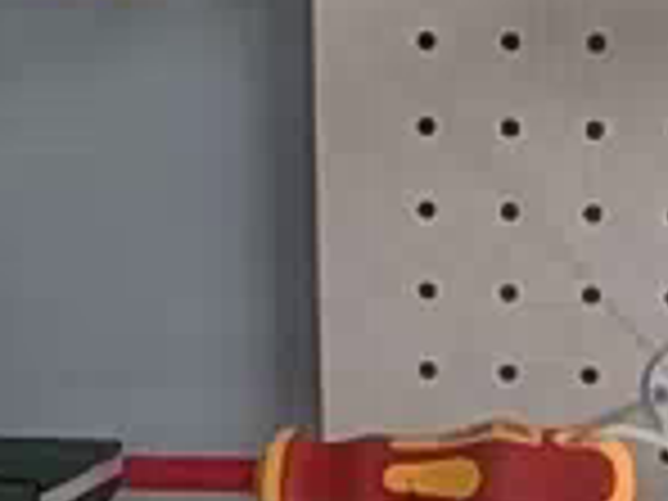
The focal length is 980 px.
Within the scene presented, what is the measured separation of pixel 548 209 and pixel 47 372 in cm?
21.8

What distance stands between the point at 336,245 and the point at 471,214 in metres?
0.050

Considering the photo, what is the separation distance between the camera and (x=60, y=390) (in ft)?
1.411

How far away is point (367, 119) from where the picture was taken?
0.343 meters

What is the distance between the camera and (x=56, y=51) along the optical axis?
399 mm

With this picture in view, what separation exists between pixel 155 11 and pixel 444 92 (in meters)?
0.120

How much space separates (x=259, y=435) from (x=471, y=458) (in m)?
0.167

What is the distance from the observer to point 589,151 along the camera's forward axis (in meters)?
0.324

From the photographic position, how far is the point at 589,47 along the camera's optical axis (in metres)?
0.317

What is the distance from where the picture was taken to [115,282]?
0.413m

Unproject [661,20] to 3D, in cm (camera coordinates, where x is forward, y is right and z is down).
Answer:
(30.9, 10.8, -7.7)

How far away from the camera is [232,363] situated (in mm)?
406

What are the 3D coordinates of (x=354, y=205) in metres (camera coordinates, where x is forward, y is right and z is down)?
(0.350, 0.008, -0.016)

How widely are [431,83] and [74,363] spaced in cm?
19.1

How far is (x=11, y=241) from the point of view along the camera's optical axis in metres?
0.421

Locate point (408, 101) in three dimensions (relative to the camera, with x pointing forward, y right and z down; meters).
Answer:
(0.338, 0.026, -0.051)

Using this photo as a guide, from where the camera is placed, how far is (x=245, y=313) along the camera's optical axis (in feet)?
1.313

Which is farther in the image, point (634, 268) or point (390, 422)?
point (390, 422)

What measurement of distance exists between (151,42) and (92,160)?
0.170ft
